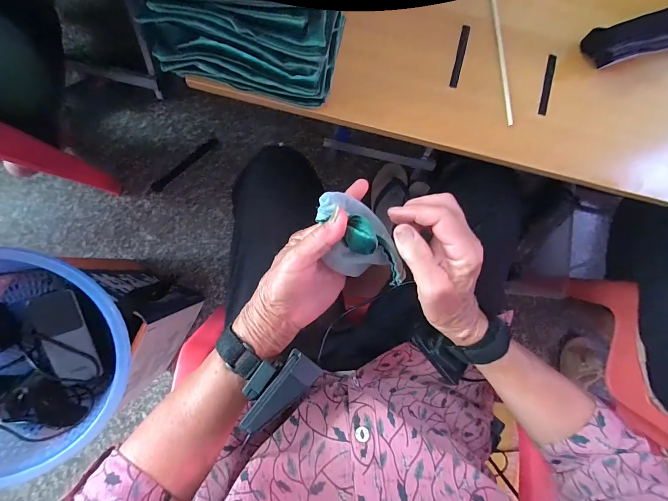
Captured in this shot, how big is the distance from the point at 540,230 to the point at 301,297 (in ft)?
2.20

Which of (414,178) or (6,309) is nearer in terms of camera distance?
(6,309)

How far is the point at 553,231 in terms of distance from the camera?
2.488 feet

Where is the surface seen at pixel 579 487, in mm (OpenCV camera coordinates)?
(227, 219, 295)

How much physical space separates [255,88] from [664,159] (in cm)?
52.4

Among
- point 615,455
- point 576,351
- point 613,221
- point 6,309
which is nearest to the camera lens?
point 615,455

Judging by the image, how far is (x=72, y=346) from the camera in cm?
43.6

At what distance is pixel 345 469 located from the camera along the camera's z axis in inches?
11.23

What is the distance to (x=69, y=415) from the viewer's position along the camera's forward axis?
437 mm

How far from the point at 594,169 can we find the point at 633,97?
98 mm

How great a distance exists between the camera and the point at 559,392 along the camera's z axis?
12.53 inches

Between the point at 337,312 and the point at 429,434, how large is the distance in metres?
0.19

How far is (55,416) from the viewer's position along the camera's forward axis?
1.406ft

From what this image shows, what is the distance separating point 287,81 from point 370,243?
0.19 meters

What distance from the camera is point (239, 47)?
0.30 meters

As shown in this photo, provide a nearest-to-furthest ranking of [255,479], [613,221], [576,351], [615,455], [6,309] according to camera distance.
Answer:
[255,479] < [615,455] < [6,309] < [613,221] < [576,351]

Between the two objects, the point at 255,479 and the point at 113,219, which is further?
the point at 113,219

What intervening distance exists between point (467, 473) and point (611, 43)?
492mm

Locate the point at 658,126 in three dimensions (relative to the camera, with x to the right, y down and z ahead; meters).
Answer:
(0.427, -0.163, 0.421)

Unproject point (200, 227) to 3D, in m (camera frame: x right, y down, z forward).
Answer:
(-0.336, -0.057, 0.808)

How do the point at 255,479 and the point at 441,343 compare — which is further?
the point at 441,343

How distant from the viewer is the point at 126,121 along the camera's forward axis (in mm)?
786

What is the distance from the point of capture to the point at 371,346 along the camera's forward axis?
430 millimetres
